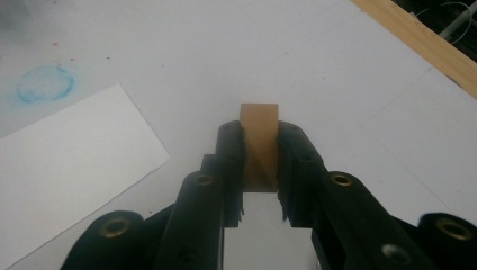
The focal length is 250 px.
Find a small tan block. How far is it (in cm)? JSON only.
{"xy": [259, 119], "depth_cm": 10.0}
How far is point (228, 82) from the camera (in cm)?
26.2
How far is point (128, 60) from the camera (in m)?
0.260
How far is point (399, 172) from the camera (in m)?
0.239
